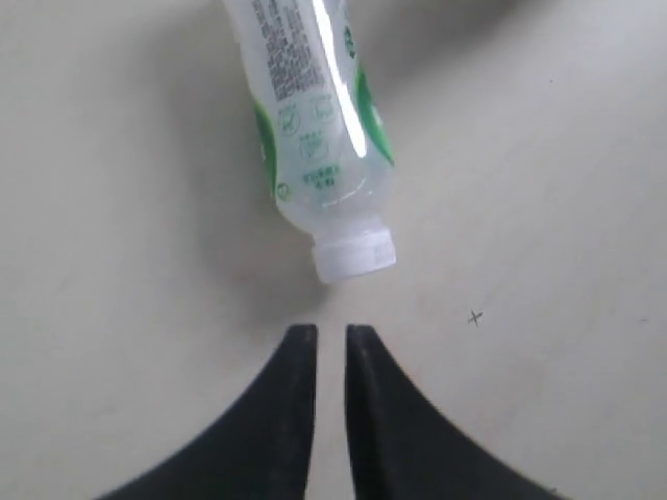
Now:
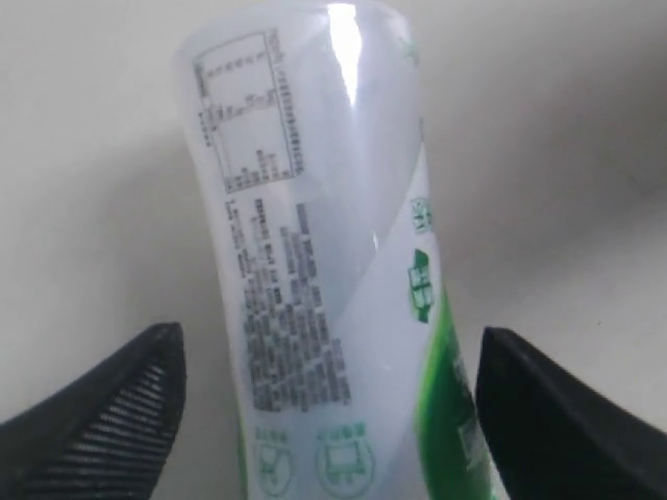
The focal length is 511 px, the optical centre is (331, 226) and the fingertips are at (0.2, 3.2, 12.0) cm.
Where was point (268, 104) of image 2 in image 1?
out of view
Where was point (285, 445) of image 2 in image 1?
[295, 109]
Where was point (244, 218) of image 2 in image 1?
[264, 6]
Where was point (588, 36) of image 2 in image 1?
out of view
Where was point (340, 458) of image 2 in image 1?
[322, 108]
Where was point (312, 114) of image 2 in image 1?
out of view
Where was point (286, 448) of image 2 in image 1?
[296, 111]
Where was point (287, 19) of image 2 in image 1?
out of view
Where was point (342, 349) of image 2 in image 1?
[318, 61]
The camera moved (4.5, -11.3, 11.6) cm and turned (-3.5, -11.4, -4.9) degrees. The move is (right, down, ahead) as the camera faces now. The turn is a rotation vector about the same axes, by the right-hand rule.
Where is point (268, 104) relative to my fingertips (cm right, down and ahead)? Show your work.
In image 1: out of view, so can't triangulate
Estimated depth ≈ 10.7 cm
Right of the camera = (x − centre x) × depth ÷ focal length = (268 − 331) × 10.7 ÷ 511 = -1.3 cm
Down from the camera = (y − centre y) × depth ÷ focal length = (104 − 226) × 10.7 ÷ 511 = -2.6 cm
Offset = (right, down, depth) − fingertips = (-1.3, -2.6, 10.7) − (0.2, 3.2, 12.0) = (-1.5, -5.8, -1.3) cm
Between the fingers? no
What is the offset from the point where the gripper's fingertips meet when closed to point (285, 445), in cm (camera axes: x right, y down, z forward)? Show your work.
In image 1: (295, 109)
Lens distortion: small
Corrected for the turn = (295, 109) rotated by (3.5, 11.4, 4.9) degrees = (409, 76)
Shift in y = 76 − 445 = -369 px
Pixels from centre = 76 − 226 = -150 px
Depth = (focal length × move down − pixels from centre × move ahead) ÷ shift = (511 × (-11.3) − (-150) × 11.6) ÷ (-369) = (-5774.3 − (-1740)) ÷ (-369) = -4034.3 ÷ (-369) = 10.9 cm
Right of the camera = (x − centre x) × depth ÷ focal length = (285 − 331) × 10.9 ÷ 511 = -1.0 cm
Down from the camera = (y − centre y) × depth ÷ focal length = (445 − 226) × 10.9 ÷ 511 = 4.7 cm
Offset = (right, down, depth) − fingertips = (-1.0, 4.7, 10.9) − (0.2, 3.2, 12.0) = (-1.2, 1.5, -1.1) cm
Between the fingers? yes
